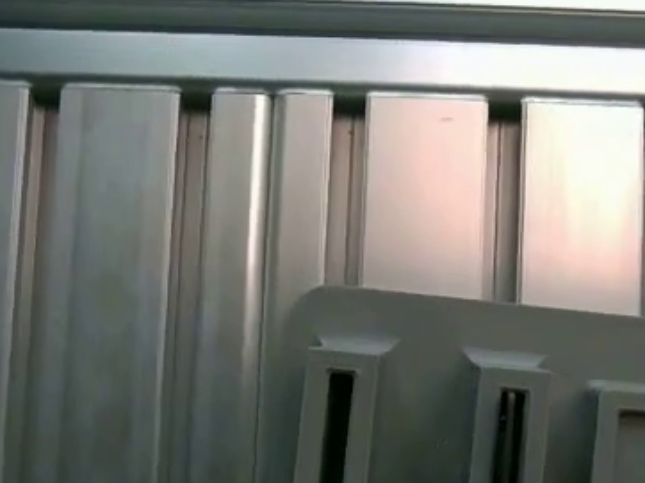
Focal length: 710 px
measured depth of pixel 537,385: 5.6 inches
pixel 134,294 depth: 7.0 inches
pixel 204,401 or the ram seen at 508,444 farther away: pixel 204,401
